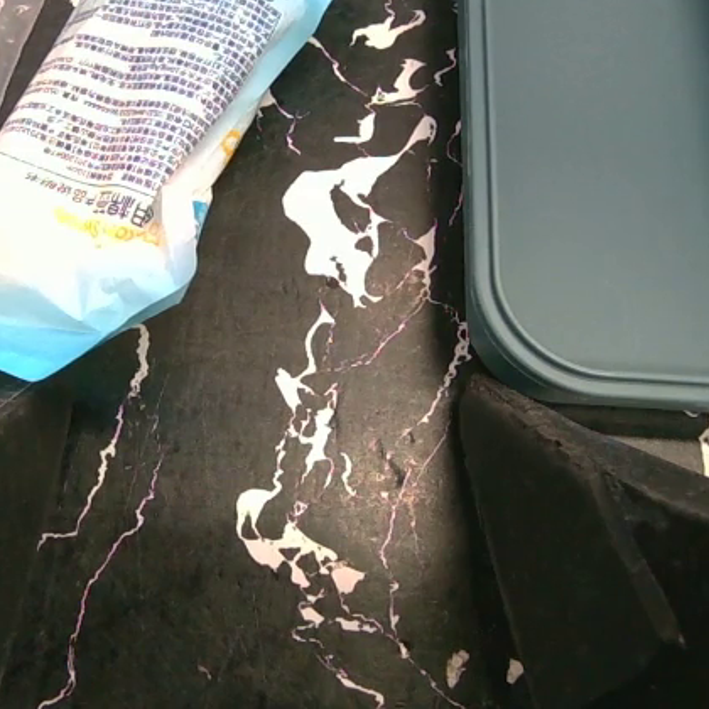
fingertip distance (the blue-and-white printed packet seen at 130,119)	6.8 cm
